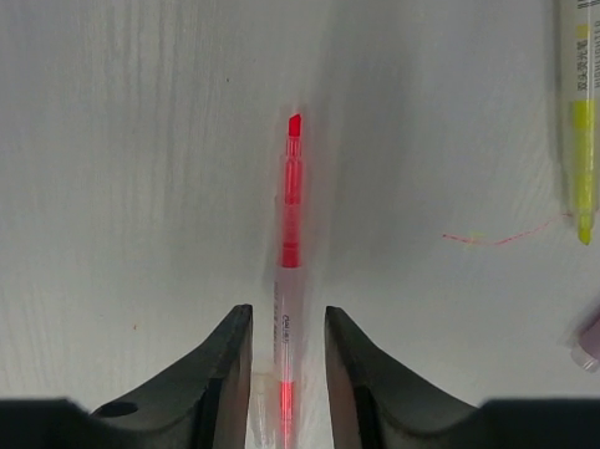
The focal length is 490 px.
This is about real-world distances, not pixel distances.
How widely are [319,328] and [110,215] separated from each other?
7.9cm

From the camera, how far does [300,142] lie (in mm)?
139

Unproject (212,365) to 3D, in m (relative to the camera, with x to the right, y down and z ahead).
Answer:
(-0.017, 0.028, 0.095)

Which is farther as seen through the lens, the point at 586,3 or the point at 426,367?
the point at 426,367

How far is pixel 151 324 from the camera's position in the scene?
0.564 feet

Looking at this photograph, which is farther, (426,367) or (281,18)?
(426,367)

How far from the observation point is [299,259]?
0.157 metres

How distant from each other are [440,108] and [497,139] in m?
0.019

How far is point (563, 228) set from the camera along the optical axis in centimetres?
14.9

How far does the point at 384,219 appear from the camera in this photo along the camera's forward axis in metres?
0.150

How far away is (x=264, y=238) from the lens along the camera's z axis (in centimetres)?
15.4

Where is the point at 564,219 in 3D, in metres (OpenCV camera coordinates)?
(0.080, -0.001, 0.147)

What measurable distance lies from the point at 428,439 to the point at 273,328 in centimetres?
13.1

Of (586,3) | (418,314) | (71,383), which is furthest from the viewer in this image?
(71,383)

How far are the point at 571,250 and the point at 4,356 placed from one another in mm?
206

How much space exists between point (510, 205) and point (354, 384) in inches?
3.44

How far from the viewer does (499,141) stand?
0.137 meters

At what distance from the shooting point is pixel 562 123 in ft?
0.441

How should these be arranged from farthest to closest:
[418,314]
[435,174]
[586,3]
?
[418,314]
[435,174]
[586,3]

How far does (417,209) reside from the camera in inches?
5.81

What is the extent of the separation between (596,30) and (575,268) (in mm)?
72

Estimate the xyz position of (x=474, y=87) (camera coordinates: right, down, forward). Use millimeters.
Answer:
(46, -36, 131)
